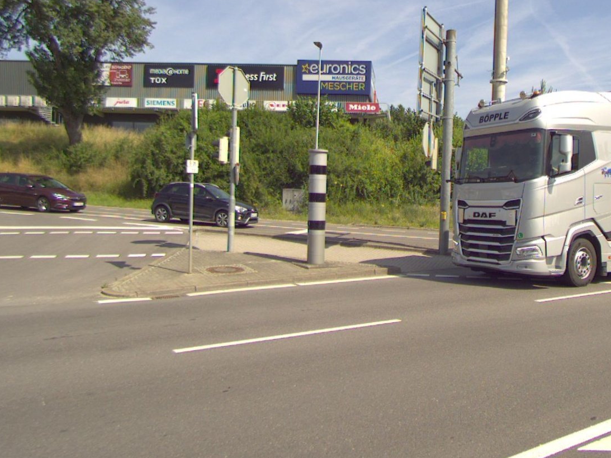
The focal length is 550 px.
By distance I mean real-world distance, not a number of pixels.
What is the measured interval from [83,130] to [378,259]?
38123 millimetres

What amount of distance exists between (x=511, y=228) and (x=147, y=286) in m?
6.96

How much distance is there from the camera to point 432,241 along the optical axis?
17.7m

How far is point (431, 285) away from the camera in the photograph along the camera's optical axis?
10.2m

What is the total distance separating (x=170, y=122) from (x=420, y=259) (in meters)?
26.5

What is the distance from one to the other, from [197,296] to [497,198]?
624 centimetres

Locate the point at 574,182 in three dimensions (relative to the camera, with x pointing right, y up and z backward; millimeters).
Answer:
(5259, 858, -10258)

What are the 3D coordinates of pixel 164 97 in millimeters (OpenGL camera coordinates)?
(-12881, 11750, -51976)

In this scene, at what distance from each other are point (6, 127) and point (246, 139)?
2600 cm

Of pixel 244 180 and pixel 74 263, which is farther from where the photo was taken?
pixel 244 180

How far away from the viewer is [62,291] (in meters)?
9.70

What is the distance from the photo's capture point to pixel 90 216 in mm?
20663

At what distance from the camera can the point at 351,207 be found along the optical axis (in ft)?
95.2

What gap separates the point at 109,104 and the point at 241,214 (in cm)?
3801

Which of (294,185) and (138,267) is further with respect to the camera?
(294,185)

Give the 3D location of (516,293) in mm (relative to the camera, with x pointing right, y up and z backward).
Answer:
(3586, -1055, -9092)

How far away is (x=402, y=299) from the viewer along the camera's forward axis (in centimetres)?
880

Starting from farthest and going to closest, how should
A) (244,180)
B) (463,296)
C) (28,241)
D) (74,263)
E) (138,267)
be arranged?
(244,180) > (28,241) > (74,263) > (138,267) > (463,296)

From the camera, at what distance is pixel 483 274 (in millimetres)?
11372

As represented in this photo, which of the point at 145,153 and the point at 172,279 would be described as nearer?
the point at 172,279

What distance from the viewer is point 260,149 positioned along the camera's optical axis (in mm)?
31912

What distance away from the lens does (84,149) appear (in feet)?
115

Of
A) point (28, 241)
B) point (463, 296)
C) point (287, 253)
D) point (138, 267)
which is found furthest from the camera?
point (28, 241)
